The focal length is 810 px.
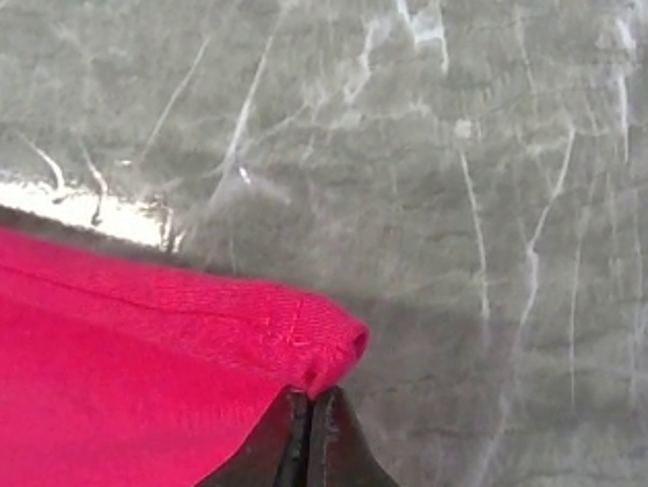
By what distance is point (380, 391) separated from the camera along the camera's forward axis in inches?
9.42

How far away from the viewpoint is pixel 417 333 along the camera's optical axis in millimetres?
239

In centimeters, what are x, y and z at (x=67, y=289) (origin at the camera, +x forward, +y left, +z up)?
(23.7, 7.4, -1.4)

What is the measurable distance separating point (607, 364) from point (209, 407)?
117 millimetres

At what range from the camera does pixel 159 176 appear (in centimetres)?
24.6

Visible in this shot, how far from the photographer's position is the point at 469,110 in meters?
0.241

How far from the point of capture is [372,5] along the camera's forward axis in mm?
244

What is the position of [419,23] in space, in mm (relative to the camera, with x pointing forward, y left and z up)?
(243, -28, 64)

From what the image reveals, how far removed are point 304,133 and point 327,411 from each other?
0.131 metres

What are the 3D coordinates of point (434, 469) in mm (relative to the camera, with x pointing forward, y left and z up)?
(237, -33, -67)

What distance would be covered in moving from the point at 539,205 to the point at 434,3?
6.7 centimetres

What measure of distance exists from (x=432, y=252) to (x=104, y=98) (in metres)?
0.108

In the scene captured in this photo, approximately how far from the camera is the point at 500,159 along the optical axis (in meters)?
0.240

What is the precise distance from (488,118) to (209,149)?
83 millimetres

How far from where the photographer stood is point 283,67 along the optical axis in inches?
9.66

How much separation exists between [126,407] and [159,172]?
0.230 ft

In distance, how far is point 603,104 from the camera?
0.783 ft

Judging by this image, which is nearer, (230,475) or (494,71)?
(230,475)

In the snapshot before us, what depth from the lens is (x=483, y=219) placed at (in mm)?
239

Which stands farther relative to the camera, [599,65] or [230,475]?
[599,65]

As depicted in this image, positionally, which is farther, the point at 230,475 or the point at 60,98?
the point at 60,98
